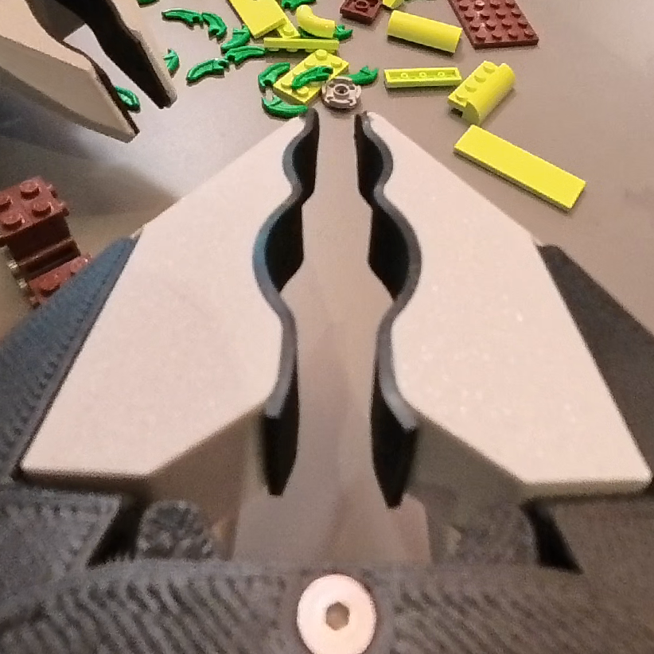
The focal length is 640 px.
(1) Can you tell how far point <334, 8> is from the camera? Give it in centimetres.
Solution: 27.6cm
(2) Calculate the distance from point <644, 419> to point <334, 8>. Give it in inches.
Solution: 10.3in
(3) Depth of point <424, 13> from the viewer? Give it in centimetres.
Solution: 27.8cm
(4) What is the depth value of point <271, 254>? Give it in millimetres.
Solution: 97mm
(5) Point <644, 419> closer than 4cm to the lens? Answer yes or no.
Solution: no
